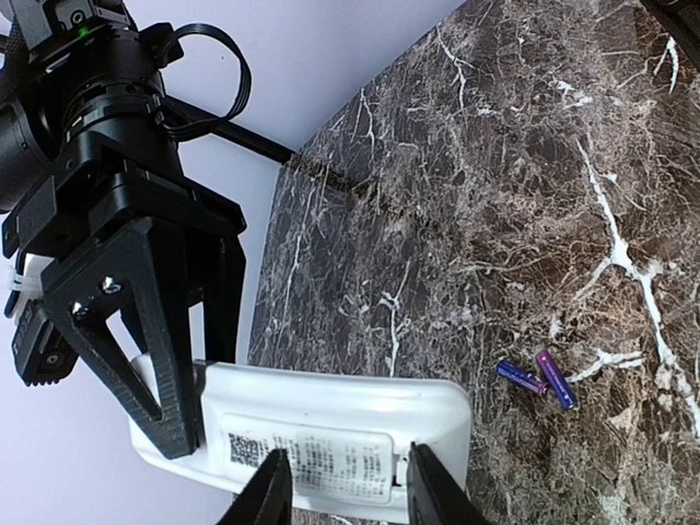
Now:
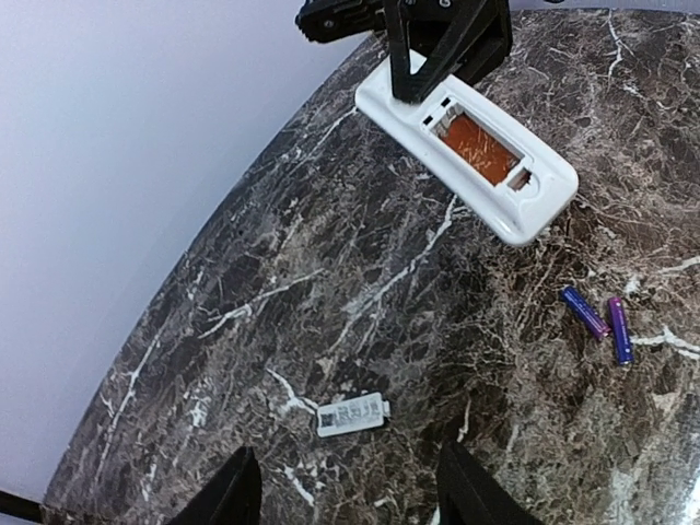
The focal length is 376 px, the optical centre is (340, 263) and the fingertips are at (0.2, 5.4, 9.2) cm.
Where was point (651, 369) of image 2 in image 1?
[599, 397]
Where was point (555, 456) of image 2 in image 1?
[546, 505]
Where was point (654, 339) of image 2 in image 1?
[592, 368]
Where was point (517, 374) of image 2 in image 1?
[492, 452]
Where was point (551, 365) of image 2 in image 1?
[514, 434]
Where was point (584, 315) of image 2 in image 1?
[520, 382]
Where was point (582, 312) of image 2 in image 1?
[517, 381]
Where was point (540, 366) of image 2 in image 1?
[506, 439]
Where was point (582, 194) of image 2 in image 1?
[484, 260]
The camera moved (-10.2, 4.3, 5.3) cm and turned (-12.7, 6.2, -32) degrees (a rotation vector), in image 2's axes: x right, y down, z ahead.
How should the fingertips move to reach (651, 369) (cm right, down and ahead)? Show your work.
Same point in image 1: (599, 397)
Lens distortion: too large to triangulate
Depth by eye ≈ 16.4 cm
Right of the camera ≈ 18.5 cm
Down from the camera ≈ 6.3 cm
Offset = (right, down, depth) - fingertips = (18.5, 6.3, 16.4) - (0.2, 5.4, 9.2) = (18.3, 0.9, 7.2) cm
Between the fingers? no
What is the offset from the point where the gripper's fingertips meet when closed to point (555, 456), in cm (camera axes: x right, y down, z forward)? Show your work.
Same point in image 1: (546, 505)
Lens distortion: too large to triangulate
Depth by eye ≈ 17.1 cm
Right of the camera ≈ 12.3 cm
Down from the camera ≈ 11.0 cm
Offset = (right, down, depth) - fingertips = (12.3, 11.0, 17.1) - (0.2, 5.4, 9.2) = (12.1, 5.6, 7.9) cm
Between the fingers? no
